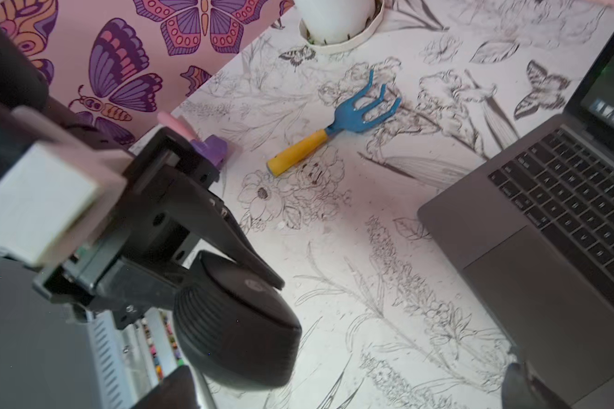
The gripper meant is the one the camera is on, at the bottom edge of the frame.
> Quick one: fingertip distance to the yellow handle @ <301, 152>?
40.4 cm.
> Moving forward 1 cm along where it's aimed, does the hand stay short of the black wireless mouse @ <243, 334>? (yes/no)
Yes.
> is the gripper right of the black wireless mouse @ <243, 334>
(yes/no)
Yes.
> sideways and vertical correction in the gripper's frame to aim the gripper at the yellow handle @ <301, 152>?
7.2 cm left and 5.2 cm down.
